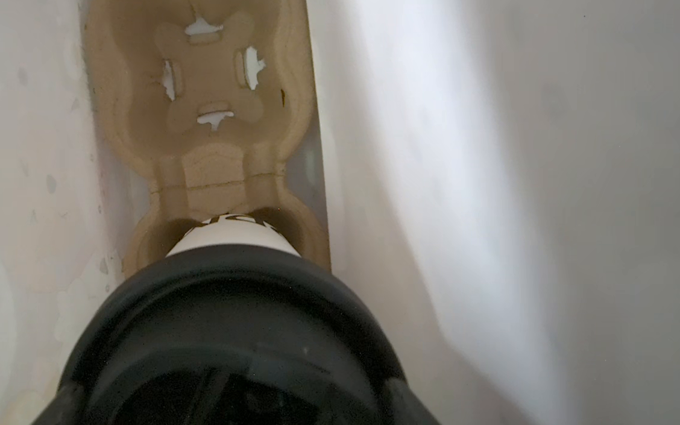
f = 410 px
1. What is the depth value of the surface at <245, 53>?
Roughly 20.2 cm
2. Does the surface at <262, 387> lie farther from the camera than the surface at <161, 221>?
No
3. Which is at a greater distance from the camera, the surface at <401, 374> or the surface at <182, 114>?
The surface at <182, 114>
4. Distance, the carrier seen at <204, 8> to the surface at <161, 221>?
Roughly 10.2 cm
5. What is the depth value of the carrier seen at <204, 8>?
Roughly 18.1 cm
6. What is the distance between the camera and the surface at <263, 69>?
Roughly 20.3 cm
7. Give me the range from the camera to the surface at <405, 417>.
Roughly 8.4 cm
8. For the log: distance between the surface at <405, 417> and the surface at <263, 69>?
Roughly 16.6 cm
